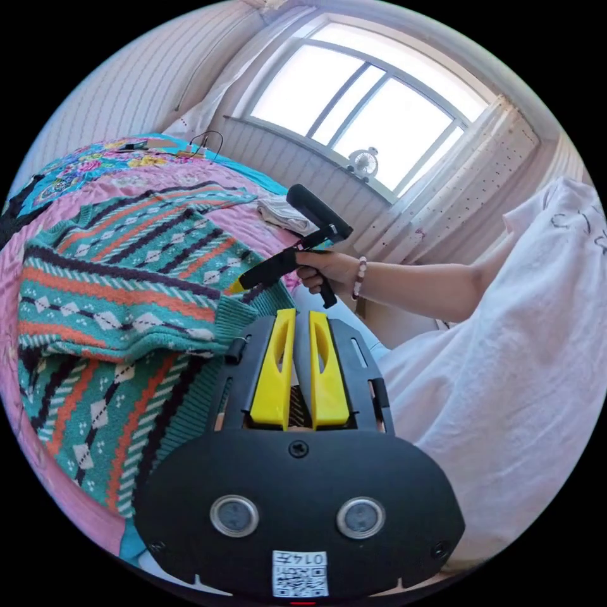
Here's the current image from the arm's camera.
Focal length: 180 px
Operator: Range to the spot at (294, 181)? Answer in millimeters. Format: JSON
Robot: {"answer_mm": 1610}
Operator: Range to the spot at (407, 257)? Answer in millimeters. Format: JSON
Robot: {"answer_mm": 1587}
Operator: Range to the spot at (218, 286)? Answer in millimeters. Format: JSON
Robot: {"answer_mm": 361}
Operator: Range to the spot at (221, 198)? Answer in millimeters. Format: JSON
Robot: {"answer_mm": 562}
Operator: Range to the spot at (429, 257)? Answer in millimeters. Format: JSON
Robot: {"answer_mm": 1564}
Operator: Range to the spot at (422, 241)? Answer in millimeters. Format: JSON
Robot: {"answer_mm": 1445}
